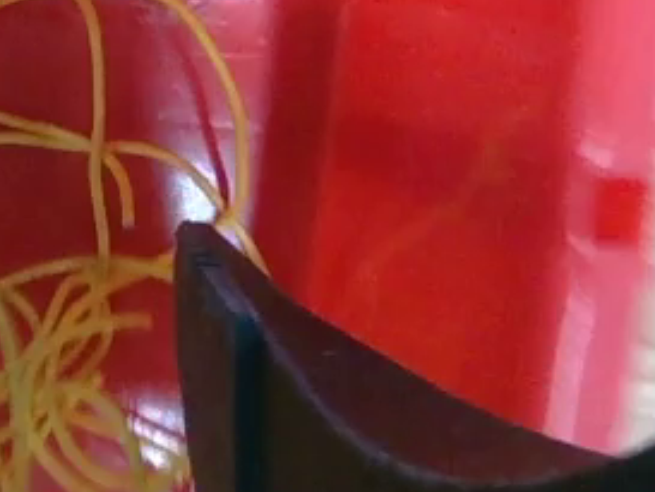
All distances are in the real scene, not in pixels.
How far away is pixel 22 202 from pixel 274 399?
91mm

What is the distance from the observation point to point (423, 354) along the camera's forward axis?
138mm

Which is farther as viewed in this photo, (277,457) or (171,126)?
(171,126)

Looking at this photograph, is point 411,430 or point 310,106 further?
point 310,106

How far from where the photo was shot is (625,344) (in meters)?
0.116

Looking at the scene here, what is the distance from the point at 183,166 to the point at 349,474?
0.109 metres

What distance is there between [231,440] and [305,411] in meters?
0.025

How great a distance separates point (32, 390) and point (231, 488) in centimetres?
7.4

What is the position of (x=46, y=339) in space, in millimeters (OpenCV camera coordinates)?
(-47, 16, 171)

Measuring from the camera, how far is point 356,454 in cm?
7.2

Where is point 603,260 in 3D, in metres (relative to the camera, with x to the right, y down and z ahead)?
(0.026, 0.001, 0.114)

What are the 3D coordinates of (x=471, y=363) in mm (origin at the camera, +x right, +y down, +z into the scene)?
(15, 13, 127)

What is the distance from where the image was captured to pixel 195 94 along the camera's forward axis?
172 mm

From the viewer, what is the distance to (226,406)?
4.30 inches

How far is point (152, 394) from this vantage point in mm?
179

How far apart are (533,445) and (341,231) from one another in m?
0.086

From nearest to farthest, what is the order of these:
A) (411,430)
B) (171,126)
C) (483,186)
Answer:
(411,430) → (483,186) → (171,126)

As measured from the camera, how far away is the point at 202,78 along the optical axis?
172 mm

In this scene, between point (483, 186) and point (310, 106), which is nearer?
point (483, 186)

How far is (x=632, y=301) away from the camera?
0.379 feet

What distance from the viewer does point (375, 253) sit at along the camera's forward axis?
0.151 meters

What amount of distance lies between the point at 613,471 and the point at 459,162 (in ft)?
0.282

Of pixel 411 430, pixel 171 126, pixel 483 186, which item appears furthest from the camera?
pixel 171 126
